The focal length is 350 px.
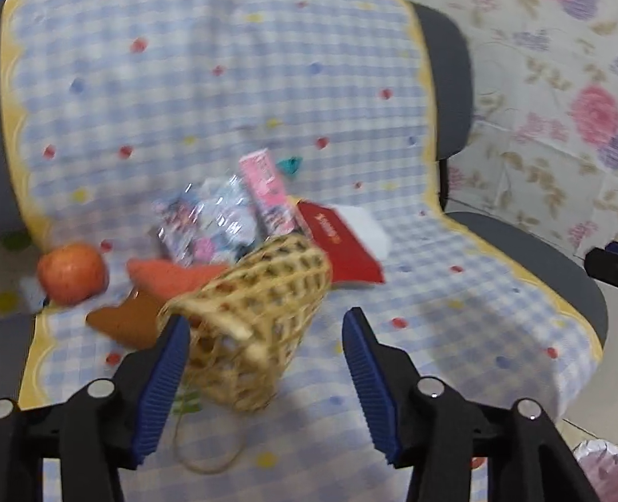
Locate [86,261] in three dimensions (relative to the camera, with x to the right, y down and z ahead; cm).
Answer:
(-23.3, 1.3, 31.9)

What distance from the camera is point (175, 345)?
0.329 feet

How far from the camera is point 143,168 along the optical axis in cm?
33.5

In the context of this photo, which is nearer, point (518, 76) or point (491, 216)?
point (518, 76)

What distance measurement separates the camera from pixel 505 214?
0.662 m

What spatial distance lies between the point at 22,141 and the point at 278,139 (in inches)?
11.78

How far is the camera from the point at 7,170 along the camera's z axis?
25.5cm

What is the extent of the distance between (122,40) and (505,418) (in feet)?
1.340

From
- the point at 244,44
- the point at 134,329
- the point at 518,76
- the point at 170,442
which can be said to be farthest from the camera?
the point at 518,76

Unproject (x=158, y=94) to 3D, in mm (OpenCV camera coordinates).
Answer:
(-152, -162, 314)

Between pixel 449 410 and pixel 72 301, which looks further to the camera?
pixel 72 301

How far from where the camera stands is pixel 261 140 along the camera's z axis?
408mm

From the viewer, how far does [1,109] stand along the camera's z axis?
23.2 centimetres

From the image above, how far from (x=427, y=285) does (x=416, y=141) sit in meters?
0.245

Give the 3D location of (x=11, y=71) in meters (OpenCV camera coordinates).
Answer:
(-0.296, -0.182, 0.227)

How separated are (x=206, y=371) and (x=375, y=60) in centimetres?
44.5

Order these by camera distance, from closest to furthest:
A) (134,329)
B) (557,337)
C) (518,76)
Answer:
(134,329), (557,337), (518,76)

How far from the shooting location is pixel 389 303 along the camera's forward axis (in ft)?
1.149

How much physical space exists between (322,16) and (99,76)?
29.3 cm

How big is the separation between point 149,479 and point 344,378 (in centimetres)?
16.2

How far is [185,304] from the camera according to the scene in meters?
0.196

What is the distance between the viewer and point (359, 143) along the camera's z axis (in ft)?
1.553

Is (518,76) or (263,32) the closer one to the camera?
(263,32)
